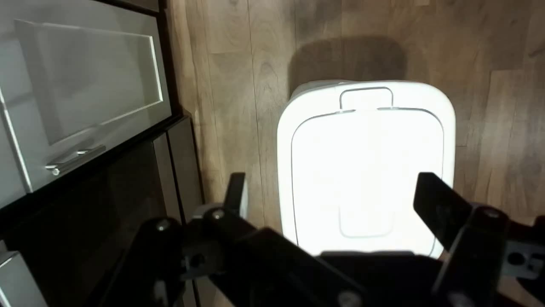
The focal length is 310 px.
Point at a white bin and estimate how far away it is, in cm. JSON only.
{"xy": [365, 168], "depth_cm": 55.5}
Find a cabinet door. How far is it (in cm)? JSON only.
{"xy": [98, 73], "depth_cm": 63.0}
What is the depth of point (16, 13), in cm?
43.9
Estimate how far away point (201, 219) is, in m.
0.113
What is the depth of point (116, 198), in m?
0.612
